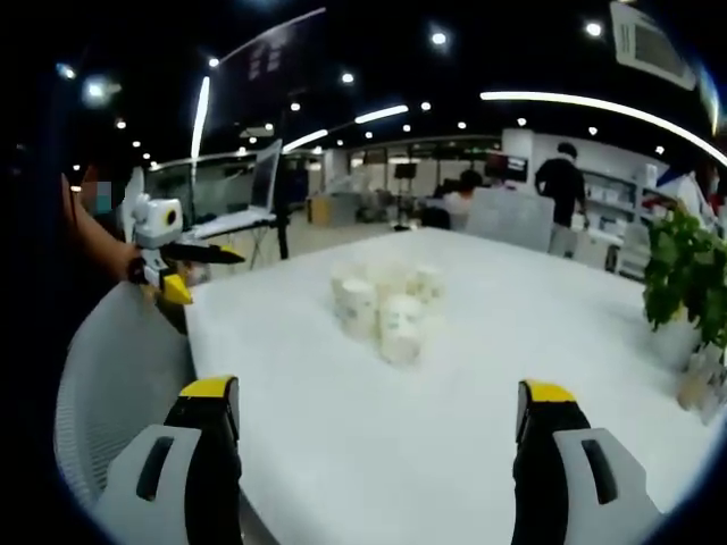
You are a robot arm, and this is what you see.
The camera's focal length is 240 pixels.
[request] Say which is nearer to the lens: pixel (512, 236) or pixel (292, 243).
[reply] Pixel (512, 236), I think.
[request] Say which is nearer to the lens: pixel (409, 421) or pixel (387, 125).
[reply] Pixel (409, 421), I think.
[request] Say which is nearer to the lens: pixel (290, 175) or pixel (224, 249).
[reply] Pixel (224, 249), I think.
